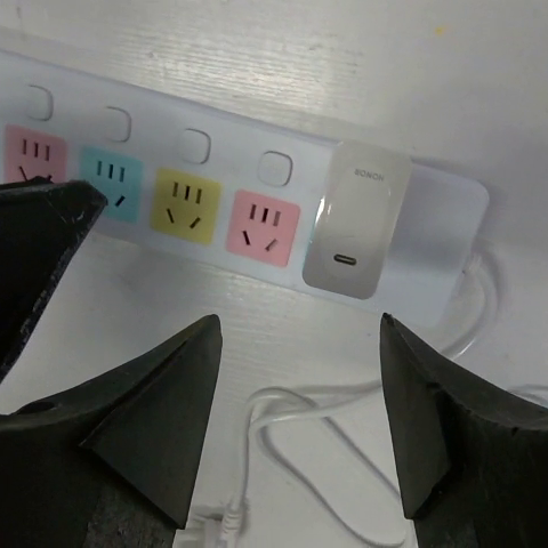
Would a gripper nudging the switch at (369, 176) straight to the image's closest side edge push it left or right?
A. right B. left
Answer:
A
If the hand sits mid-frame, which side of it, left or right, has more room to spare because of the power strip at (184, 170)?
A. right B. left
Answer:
A
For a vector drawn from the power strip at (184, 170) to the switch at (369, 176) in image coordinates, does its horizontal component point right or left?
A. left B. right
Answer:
B
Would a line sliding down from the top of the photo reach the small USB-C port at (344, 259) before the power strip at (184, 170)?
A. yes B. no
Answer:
B
